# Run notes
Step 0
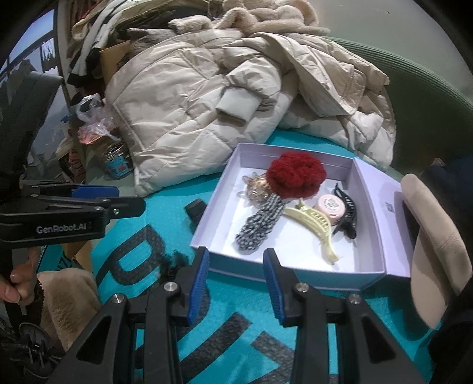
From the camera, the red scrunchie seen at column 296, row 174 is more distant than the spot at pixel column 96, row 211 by 7.1 inches.
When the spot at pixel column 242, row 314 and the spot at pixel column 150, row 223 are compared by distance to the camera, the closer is the spot at pixel column 242, row 314.
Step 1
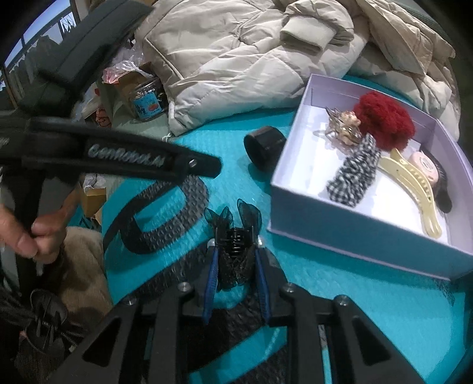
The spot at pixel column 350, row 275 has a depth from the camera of 4.4 inches.
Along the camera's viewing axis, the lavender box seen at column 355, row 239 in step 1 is 3.9 inches out.
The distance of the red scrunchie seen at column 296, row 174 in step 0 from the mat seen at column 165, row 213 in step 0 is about 8.9 inches.
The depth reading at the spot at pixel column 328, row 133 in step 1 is 7.4 inches.
